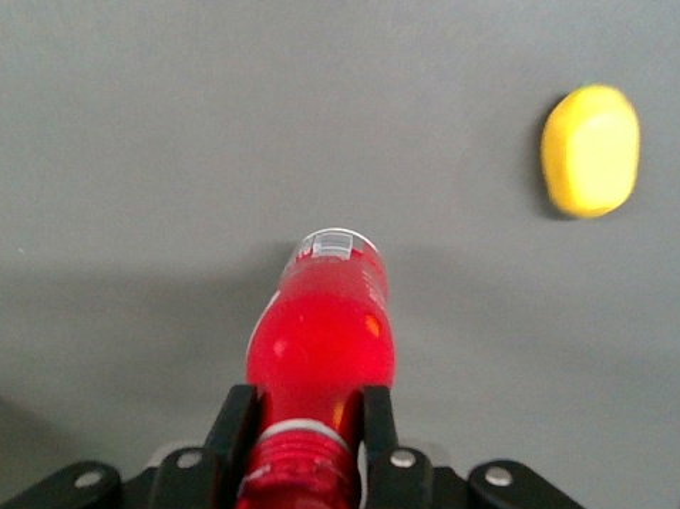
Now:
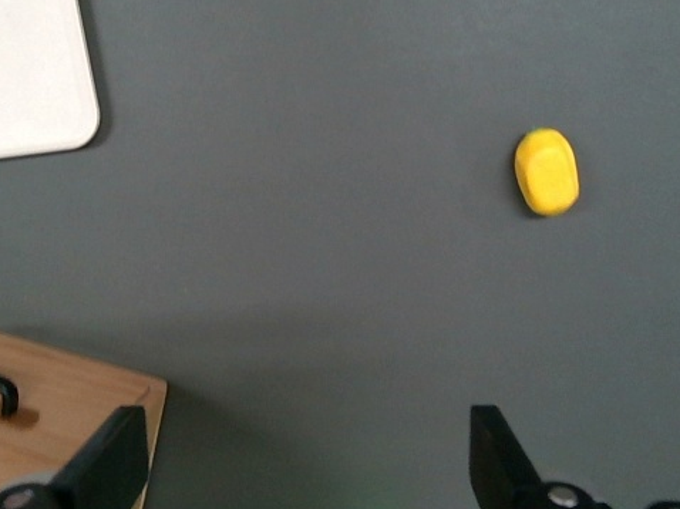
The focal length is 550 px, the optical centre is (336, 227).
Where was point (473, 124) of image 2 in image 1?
[494, 65]
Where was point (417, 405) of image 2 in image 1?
hidden
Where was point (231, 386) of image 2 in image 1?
[76, 402]
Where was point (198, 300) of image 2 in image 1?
[40, 269]
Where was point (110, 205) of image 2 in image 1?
out of view
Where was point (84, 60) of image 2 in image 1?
out of view
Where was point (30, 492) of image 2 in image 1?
on the gripper
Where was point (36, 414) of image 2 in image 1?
out of view
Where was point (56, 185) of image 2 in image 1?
out of view
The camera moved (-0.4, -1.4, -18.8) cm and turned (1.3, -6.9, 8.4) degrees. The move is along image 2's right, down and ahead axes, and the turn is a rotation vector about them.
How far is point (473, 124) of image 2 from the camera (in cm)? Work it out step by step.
Same point in image 1: (494, 65)
Lens distortion: small
Corrected for the turn = (494, 65) rotated by (-1.3, 6.9, -8.4) degrees = (541, 45)
Parallax in y = 45 - 124 = -79 px
Pixels from centre = 45 - 227 = -182 px
Depth = (focal length * move down - pixels from centre * move ahead) / parallax = (550 * (-1.4) - (-182) * (-18.8)) / (-79) = (-770 - 3421.6) / (-79) = -4191.6 / (-79) = 53.1 cm
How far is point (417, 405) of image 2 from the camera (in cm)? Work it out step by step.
Same point in image 1: hidden, so can't triangulate
Estimated depth ~ 59.1 cm
